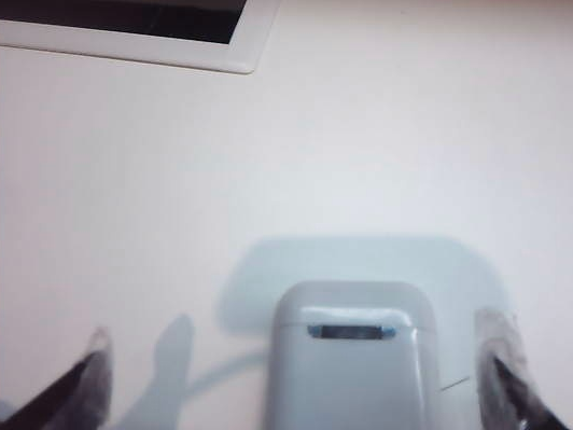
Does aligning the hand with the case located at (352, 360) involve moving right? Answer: yes
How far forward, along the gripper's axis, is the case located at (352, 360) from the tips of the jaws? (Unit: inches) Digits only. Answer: 0.6
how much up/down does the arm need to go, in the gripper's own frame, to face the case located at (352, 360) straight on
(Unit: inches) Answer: down 0.8
